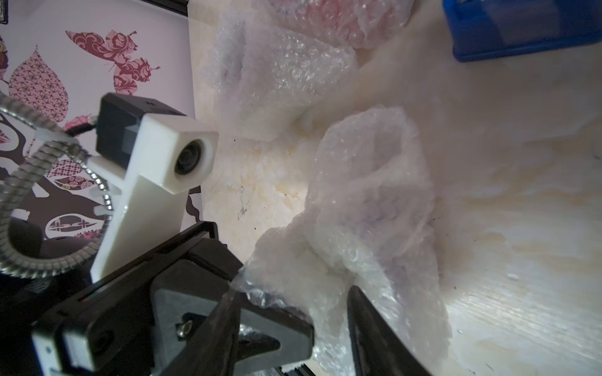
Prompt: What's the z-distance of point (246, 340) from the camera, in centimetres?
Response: 11.5

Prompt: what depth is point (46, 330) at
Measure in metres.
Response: 0.087

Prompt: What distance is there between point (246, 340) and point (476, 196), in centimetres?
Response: 17.1

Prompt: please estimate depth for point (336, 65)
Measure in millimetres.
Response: 163

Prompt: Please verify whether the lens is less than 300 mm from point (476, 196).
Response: yes

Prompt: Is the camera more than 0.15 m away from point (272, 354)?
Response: no

